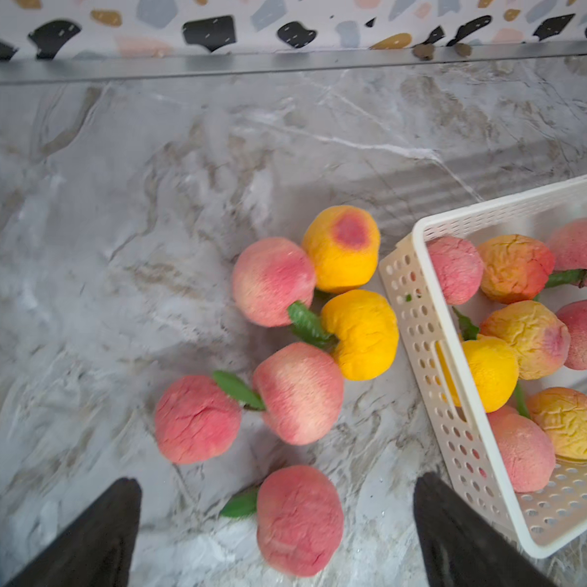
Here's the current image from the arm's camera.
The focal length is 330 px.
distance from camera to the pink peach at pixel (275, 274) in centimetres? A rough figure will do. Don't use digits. Twenty-five centimetres
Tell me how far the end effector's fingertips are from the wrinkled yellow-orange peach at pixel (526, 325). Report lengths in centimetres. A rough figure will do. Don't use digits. Thirty-one centimetres
